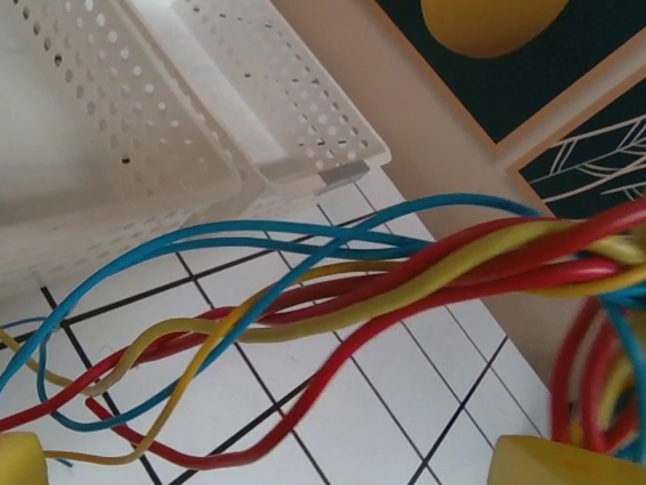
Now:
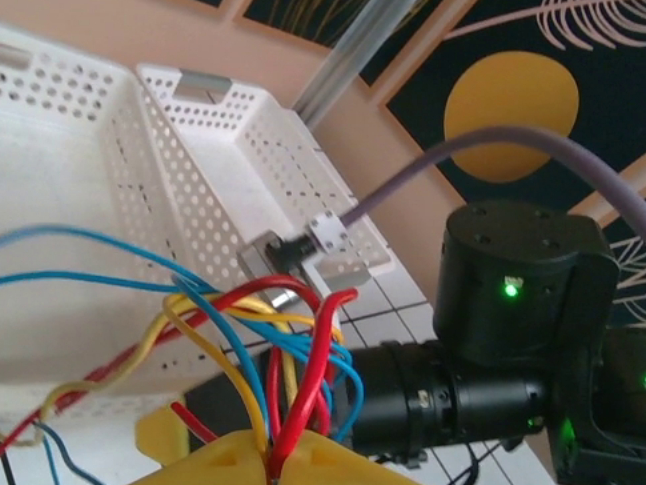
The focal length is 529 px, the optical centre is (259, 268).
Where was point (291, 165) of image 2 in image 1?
[248, 40]
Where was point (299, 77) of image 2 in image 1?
out of view
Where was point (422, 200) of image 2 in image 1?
[397, 85]
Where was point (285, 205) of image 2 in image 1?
[244, 90]
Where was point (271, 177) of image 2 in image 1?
[222, 53]
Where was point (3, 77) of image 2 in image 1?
out of view
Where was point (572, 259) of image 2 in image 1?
moved
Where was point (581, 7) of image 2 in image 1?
out of view
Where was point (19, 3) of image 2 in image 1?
out of view
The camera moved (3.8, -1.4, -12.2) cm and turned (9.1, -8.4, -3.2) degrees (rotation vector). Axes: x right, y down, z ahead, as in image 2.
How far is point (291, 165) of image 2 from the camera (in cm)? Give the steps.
Match in image 1: (248, 40)
Lens distortion: small
Corrected for the turn = (248, 40) rotated by (-9.1, 8.4, 3.2) degrees = (335, 134)
Disparity in x = 335 - 291 = 44 px
Pixels from centre = 335 - 259 = 76 px
Depth = (focal length × move right - pixels from centre × move ahead) / disparity = (529 × 3.8 - 76 × (-12.2)) / 44 = (2010.2 - (-927.2)) / 44 = 2937.4 / 44 = 66.8 cm
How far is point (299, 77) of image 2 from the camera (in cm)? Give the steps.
Match in image 1: out of view, so can't triangulate
Estimated depth ≈ 87.5 cm
